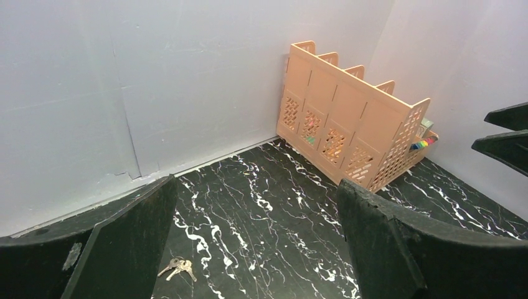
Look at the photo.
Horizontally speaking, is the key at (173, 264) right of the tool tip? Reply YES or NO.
NO
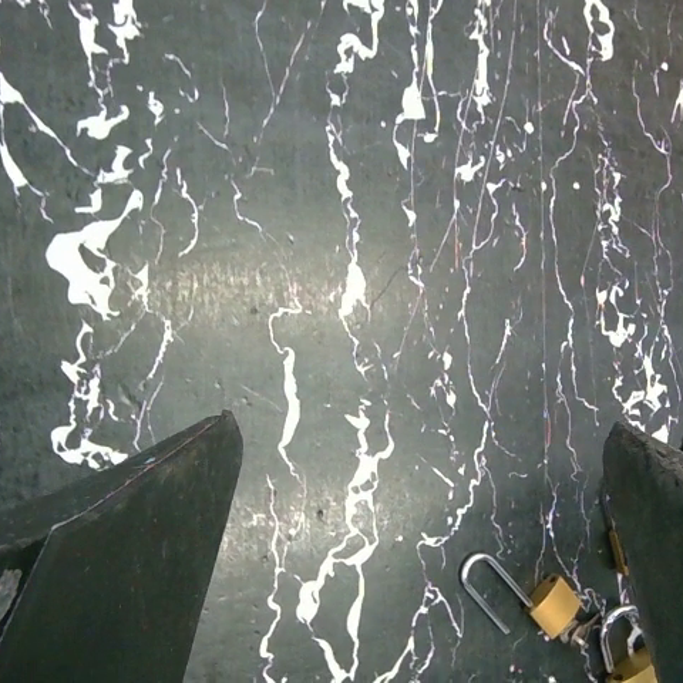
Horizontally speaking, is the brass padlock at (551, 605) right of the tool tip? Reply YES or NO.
YES
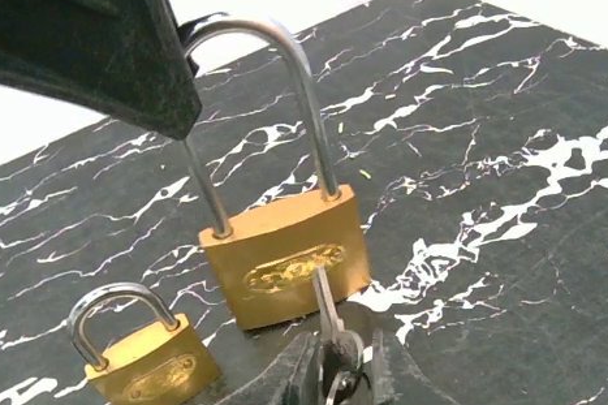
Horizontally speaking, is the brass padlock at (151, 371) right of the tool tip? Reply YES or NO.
NO
